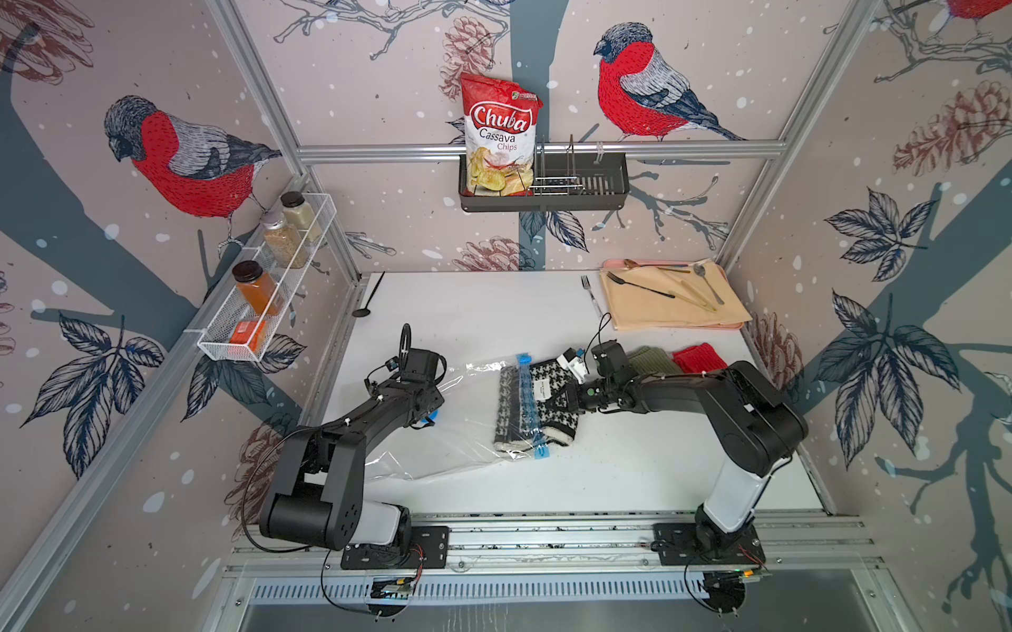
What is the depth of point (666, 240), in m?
1.23
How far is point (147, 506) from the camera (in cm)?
58.5
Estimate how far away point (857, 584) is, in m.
0.71
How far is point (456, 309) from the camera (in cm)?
114.4
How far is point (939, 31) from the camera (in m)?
0.61
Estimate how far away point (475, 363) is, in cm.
100.1
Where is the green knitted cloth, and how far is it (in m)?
(652, 363), 0.967 m
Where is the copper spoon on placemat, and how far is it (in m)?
(631, 264), 1.240 m
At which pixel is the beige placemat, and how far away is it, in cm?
(699, 294), 116.7 cm
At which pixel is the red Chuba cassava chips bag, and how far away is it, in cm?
(499, 116), 79.7 cm
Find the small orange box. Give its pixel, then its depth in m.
(245, 333), 0.681 m
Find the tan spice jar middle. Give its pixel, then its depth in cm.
(286, 246), 77.0 cm
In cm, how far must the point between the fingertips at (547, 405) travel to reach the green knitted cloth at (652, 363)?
29.1
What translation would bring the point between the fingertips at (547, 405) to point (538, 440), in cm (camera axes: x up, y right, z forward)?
-6.0, -2.5, -6.3
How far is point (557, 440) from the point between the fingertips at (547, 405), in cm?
9.7
